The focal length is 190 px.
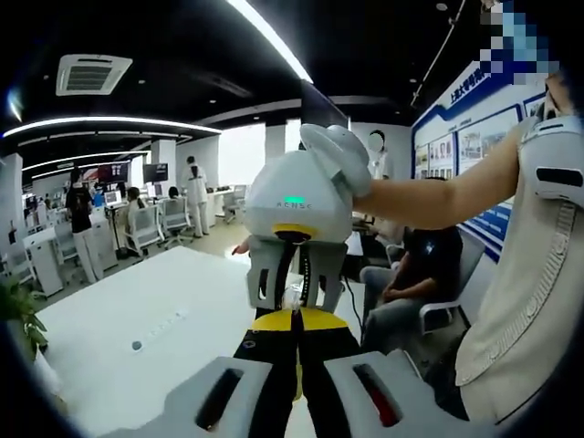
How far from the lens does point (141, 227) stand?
6.604 ft

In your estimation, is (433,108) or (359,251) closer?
(359,251)

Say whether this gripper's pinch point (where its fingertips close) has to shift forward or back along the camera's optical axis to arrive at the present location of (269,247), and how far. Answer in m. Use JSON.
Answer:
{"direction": "forward", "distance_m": 0.039}

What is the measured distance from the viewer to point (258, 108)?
402.0 cm

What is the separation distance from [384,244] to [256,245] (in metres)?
1.85

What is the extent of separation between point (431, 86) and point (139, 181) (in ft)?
27.97

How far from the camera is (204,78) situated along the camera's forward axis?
2.35 meters

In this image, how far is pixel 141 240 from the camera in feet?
6.58

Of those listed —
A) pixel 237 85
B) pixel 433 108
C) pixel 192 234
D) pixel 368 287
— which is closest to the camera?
pixel 368 287

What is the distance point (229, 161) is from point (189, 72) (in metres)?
3.61

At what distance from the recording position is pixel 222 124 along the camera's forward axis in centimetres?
517.2

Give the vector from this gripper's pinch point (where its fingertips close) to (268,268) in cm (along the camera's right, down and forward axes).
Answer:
(-2.0, -0.8, 3.5)

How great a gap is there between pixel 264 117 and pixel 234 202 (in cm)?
247.5

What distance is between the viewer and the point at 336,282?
0.522ft

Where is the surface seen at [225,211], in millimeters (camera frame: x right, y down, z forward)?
(-1813, -199, 4786)

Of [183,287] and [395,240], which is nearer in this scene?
[183,287]

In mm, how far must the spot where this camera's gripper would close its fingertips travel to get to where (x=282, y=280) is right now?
43

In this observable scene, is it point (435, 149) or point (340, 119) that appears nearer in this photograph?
point (340, 119)

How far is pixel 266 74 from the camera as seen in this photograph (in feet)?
8.53

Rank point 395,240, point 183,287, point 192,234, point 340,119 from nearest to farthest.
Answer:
point 183,287, point 340,119, point 395,240, point 192,234

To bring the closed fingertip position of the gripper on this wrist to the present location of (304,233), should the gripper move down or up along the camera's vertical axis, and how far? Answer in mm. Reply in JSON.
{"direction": "up", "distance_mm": 42}

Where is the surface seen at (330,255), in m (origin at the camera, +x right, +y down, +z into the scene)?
(0.030, 0.032, 0.163)

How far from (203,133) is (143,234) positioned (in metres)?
4.58

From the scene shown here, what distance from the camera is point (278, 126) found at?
5048 millimetres

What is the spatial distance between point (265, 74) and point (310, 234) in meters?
3.55

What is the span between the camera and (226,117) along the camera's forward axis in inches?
170.35

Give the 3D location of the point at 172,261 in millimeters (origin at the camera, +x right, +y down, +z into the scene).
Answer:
(-718, 248, 946)
